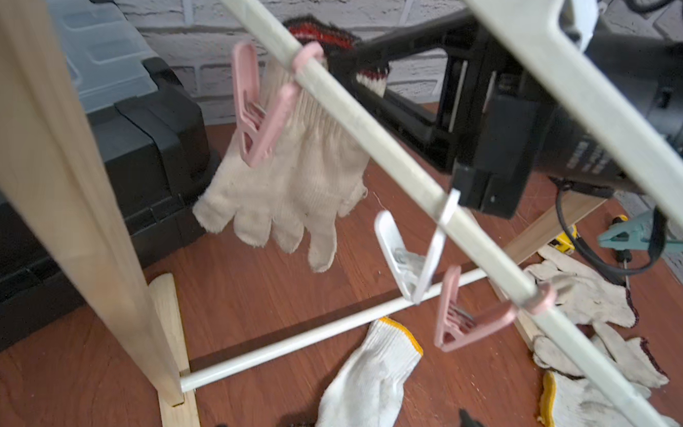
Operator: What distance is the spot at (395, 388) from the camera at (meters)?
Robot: 0.366 meters
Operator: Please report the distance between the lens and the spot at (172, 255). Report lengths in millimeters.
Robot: 399 millimeters
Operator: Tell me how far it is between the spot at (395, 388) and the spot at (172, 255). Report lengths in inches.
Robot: 11.3 inches
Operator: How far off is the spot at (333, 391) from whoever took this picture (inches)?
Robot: 13.8 inches
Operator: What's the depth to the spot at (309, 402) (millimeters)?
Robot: 353 millimeters
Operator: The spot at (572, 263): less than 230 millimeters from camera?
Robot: No
